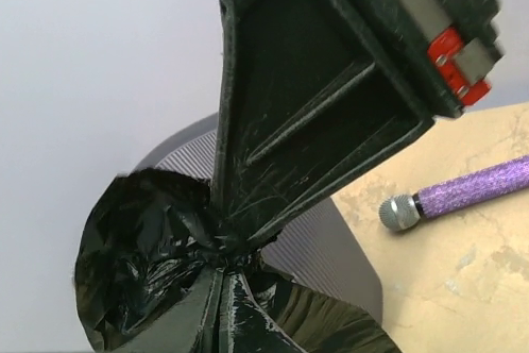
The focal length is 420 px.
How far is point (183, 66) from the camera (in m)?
0.605
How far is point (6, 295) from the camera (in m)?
0.438
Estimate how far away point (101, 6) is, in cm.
52.4
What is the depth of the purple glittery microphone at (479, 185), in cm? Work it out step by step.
Real size: about 3.7 cm
Endpoints: (475, 173), (484, 200)
Size in pixels = sqrt((484 - 475)^2 + (200 - 173)^2) = 28 px
Depth = focal length * real size / size in pixels = 420 * 3.7 / 28 = 55.5 cm
